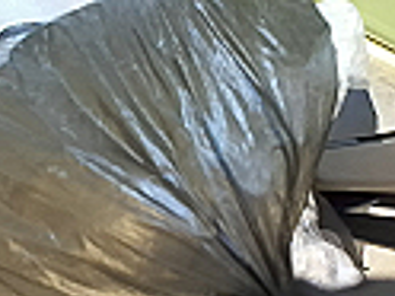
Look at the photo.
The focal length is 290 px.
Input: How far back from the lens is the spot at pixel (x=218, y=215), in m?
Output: ~0.118 meters
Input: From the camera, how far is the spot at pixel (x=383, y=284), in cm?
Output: ~6.9 centimeters
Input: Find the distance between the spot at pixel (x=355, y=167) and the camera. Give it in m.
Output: ~0.215 meters
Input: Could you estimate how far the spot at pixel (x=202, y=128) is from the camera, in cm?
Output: ~12.7 centimeters
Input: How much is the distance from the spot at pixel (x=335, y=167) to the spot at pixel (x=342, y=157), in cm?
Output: ~0.9 centimeters
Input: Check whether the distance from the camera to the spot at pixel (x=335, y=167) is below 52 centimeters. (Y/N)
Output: Y
